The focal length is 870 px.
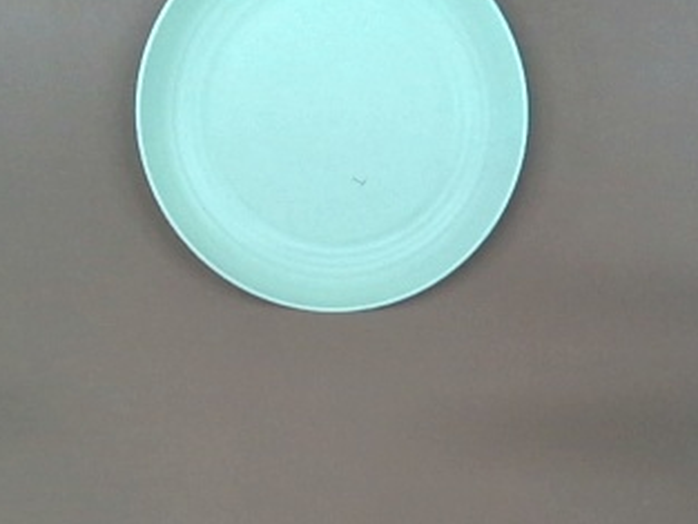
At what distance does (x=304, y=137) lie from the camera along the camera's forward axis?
52.5 cm

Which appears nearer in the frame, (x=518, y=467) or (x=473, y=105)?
(x=473, y=105)

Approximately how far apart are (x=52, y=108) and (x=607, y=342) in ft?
1.230

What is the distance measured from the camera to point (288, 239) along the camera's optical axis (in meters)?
0.536

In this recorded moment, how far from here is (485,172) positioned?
0.519 metres

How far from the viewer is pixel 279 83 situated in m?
0.519

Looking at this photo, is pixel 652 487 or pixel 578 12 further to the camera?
pixel 652 487

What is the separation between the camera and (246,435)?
570mm

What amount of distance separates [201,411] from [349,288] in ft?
0.433

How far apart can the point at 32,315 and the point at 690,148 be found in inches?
16.77

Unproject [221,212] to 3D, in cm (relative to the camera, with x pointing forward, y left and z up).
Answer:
(53.1, 7.7, 2.9)

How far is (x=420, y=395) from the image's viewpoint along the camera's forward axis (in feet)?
1.837

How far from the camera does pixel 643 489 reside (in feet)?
1.864

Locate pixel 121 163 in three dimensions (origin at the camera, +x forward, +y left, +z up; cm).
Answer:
(53.7, 13.9, 5.9)

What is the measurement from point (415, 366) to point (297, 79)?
19.4 centimetres

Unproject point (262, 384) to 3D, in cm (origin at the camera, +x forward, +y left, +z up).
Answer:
(56.2, 5.7, -8.1)

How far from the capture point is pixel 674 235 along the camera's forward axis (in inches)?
21.09

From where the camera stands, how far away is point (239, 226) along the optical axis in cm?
53.3

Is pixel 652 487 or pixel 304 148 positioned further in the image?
pixel 652 487

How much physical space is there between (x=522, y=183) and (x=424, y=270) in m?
0.081

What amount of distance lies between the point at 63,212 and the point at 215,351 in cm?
12.8
